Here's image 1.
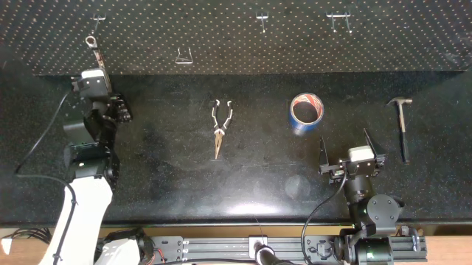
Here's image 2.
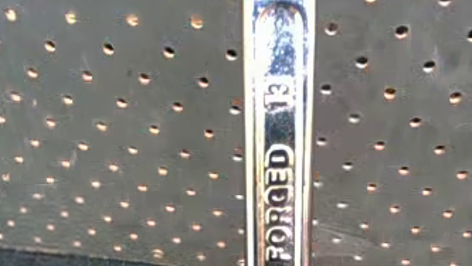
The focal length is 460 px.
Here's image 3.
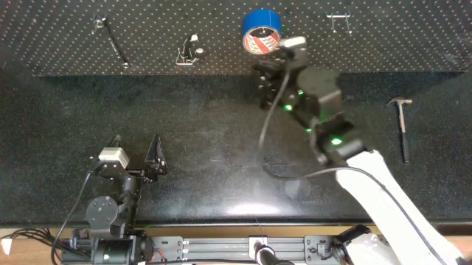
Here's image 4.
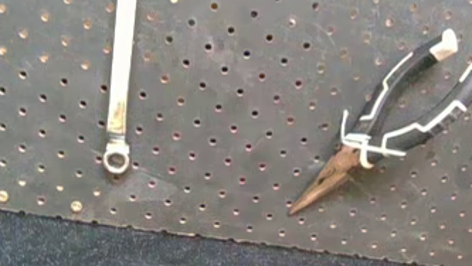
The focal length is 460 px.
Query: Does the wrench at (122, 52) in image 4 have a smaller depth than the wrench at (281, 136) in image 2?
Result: No.
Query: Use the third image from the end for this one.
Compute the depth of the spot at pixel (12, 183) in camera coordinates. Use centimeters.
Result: 25.8 centimeters.
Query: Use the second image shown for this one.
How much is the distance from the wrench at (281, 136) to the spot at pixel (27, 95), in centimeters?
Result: 18.0 centimeters.
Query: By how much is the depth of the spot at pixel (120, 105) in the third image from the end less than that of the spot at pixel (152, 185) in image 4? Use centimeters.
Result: 12.4 centimeters.
